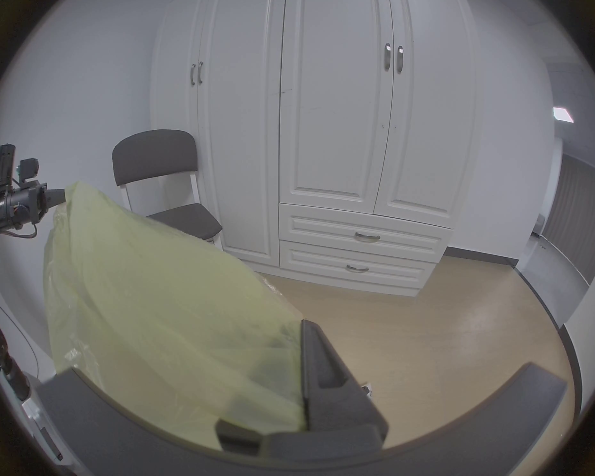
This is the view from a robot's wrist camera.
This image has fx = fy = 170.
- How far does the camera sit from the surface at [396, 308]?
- 75.3 cm
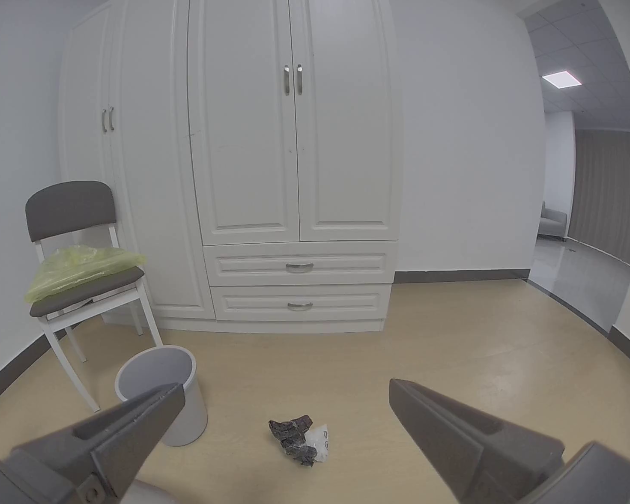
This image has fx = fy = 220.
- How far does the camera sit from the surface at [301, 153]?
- 77.4 cm
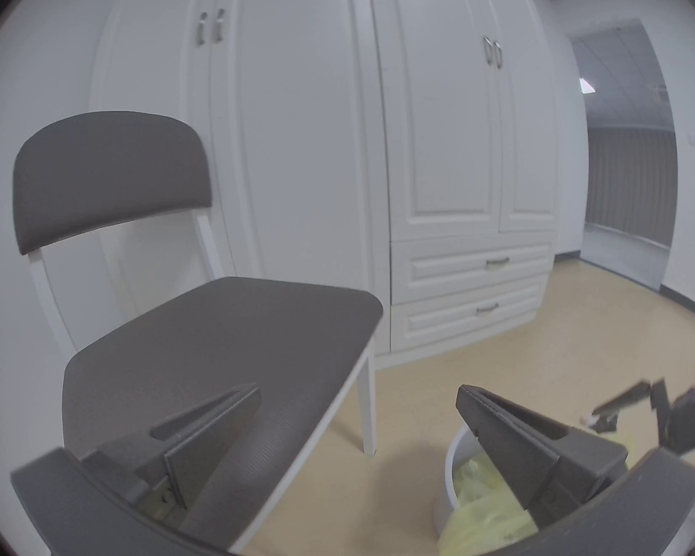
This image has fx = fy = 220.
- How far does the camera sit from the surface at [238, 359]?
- 18.5 cm
